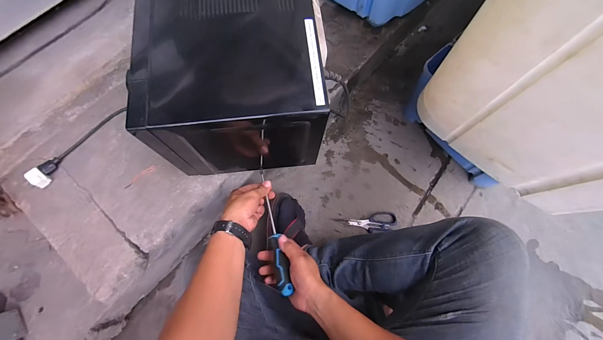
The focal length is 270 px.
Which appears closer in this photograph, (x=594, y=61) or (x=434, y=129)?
(x=594, y=61)

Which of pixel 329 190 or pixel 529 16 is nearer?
pixel 529 16

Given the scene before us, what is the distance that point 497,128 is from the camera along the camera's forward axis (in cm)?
49.3

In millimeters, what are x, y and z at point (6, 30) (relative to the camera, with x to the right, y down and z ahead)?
(-675, -320, 623)

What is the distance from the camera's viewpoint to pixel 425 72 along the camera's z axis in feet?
2.276

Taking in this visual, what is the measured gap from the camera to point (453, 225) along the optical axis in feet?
1.612

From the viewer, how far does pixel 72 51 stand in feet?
2.145

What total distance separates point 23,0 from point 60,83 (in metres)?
0.189

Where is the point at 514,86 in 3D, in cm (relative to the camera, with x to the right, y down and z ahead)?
(32.1, -12.5, 41.0)

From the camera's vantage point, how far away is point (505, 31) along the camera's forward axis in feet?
1.192

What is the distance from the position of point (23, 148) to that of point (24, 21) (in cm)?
29.9

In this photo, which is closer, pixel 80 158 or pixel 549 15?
pixel 549 15

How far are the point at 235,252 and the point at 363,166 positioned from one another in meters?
0.522

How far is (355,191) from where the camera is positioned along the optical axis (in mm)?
837

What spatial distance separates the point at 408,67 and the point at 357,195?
49.9 cm

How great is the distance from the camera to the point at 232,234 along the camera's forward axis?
477mm

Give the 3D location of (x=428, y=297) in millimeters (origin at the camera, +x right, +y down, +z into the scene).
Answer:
(214, 213, 457)

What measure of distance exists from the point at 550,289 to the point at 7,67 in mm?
1506

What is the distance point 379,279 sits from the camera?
21.27 inches

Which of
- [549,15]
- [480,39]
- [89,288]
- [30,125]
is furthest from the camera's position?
[30,125]

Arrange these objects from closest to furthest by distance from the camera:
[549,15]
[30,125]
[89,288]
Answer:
[549,15] → [89,288] → [30,125]

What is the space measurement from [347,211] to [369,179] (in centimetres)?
12.2

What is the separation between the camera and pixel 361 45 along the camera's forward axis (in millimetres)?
746
